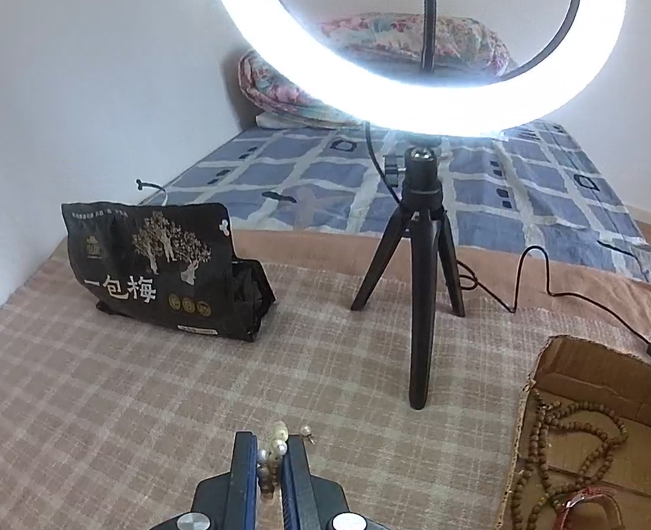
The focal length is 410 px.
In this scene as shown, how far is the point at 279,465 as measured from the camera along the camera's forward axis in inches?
4.31

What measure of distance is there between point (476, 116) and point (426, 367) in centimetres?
20.1

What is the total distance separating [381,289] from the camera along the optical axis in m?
0.455

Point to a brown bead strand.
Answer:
(566,476)

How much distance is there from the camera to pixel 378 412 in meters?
0.321

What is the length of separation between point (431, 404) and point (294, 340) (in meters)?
0.147

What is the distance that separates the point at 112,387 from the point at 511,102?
1.367 feet

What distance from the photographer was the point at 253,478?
90mm

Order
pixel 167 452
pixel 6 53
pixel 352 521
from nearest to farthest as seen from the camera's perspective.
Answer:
pixel 352 521 < pixel 167 452 < pixel 6 53

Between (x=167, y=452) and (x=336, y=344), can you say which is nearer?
(x=167, y=452)

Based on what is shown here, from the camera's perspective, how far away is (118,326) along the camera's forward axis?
42.8cm

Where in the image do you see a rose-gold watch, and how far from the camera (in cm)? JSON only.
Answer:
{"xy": [588, 526], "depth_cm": 20.8}

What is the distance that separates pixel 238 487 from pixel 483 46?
103.5 centimetres

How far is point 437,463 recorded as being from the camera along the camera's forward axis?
0.909 feet

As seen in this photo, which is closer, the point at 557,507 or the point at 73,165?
the point at 557,507

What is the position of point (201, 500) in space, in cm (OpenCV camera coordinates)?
(-2.8, 5.4, 8.0)

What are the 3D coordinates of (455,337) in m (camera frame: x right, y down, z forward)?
(0.131, 0.068, 0.390)

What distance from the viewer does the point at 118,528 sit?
22.8 centimetres

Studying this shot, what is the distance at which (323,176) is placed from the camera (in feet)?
2.558
